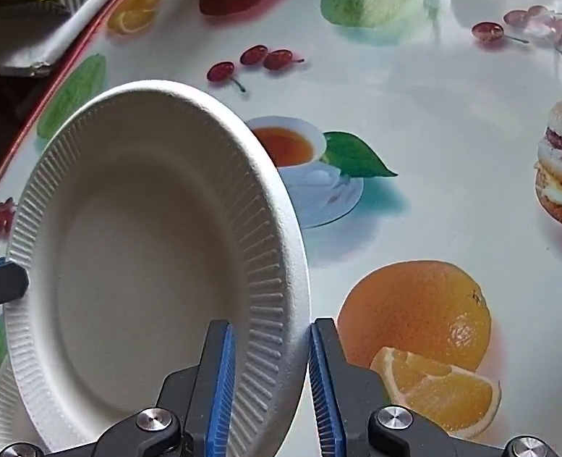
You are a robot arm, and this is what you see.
### In this picture, how far from the camera is pixel (x=81, y=183), in inches?
approx. 7.5 in

### the depth at pixel (x=134, y=314), in inches?
approx. 6.6 in

### Compute the depth of pixel (x=216, y=324) in camera coordinates. [inches]
approx. 4.6 in

### Estimate how far from the lens pixel (x=324, y=350) is. [inches]
approx. 4.2 in

### is the camera less than 4 in away from pixel (x=261, y=140)
no

### Which has the larger depth value, pixel (x=501, y=186) or pixel (x=502, y=369)?
pixel (x=501, y=186)

